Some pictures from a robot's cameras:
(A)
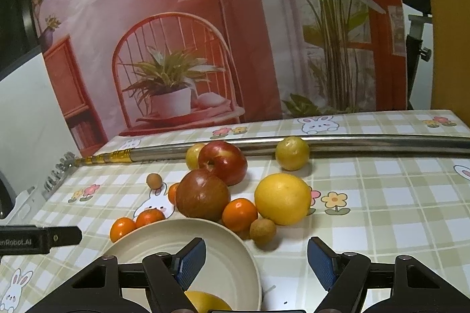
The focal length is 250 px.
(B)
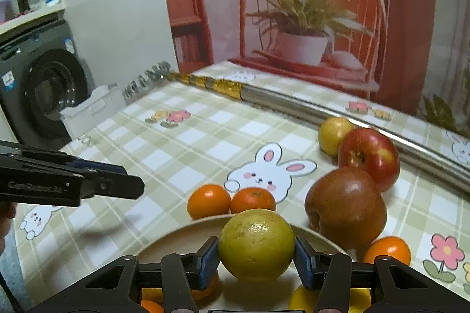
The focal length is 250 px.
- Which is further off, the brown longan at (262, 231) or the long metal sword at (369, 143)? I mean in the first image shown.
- The long metal sword
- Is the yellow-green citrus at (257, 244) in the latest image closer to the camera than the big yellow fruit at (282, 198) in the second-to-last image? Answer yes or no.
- Yes
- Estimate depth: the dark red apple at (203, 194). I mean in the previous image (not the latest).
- About 27.7 cm
